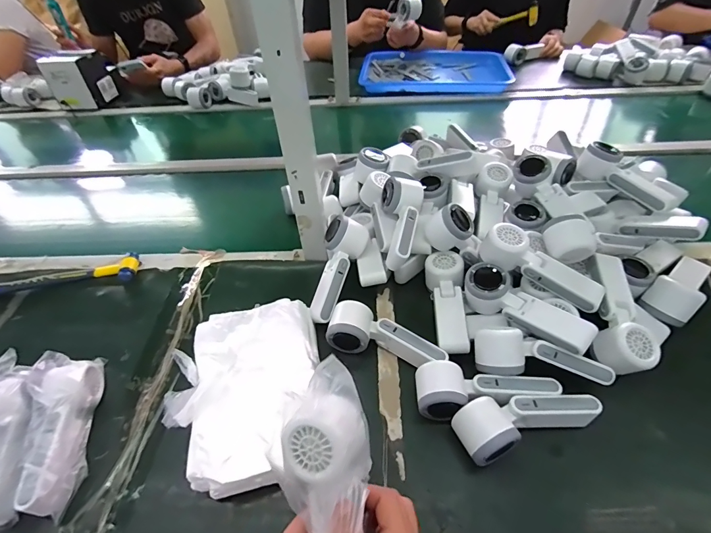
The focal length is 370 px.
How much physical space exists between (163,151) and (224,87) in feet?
1.621

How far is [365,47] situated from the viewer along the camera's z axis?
4.523ft

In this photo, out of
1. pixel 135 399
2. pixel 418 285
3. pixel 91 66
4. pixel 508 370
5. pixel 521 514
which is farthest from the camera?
pixel 91 66

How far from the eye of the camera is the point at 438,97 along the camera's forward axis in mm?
1154

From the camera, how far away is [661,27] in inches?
53.40

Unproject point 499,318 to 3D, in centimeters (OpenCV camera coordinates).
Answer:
(19.9, 7.3, 51.7)

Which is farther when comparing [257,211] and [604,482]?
[257,211]

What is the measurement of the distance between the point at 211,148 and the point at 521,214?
1.492 m

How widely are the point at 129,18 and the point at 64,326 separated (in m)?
1.362

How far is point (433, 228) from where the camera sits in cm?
57.3

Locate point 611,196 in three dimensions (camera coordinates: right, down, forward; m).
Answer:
(0.452, -0.124, 0.658)

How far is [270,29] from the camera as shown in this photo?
15.74 inches

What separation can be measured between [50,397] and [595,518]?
2.023 feet

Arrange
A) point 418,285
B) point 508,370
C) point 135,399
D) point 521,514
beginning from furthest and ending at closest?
point 418,285, point 135,399, point 508,370, point 521,514

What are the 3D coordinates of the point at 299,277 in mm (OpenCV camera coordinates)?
(-97, 19, 640)

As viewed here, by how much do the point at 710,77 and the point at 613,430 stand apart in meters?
1.182

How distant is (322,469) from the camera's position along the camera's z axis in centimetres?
28.7

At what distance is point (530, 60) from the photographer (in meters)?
1.315

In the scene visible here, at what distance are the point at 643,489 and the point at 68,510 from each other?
2.050 feet

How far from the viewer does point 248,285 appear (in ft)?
2.060

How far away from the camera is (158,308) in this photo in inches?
23.96

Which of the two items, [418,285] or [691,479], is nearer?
[691,479]

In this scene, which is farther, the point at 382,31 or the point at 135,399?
the point at 382,31
